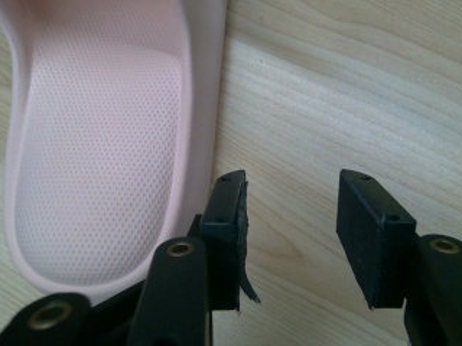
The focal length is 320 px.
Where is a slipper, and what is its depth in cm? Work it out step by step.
Location: (117, 58)
Edges: (7, 152), (212, 152)
Size in pixels = 212 − 7 = 205 px
Real size ≈ 8.9 cm
Depth = focal length × real size / size in pixels = 320 × 8.9 / 205 = 13.9 cm
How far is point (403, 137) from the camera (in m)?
0.160
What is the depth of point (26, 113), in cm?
13.9
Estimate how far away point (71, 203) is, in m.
0.128
